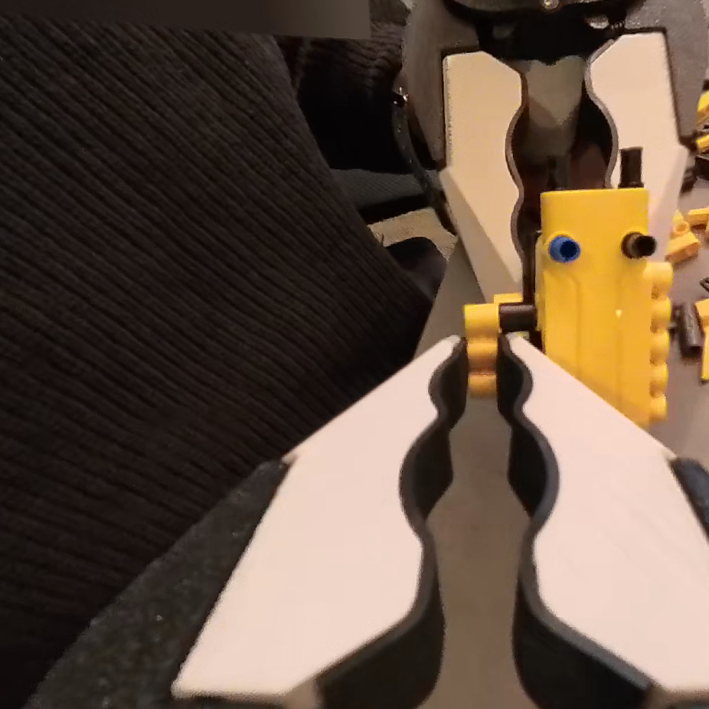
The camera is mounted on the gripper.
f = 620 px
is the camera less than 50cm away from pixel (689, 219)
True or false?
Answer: true
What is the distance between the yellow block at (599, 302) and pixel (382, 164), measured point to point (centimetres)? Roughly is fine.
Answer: About 29cm, straight-line.
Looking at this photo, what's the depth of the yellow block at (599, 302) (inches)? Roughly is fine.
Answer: I'd estimate 5in.
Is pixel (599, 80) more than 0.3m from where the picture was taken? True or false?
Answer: false
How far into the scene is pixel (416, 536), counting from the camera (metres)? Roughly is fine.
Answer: Roughly 0.08m from the viewpoint.
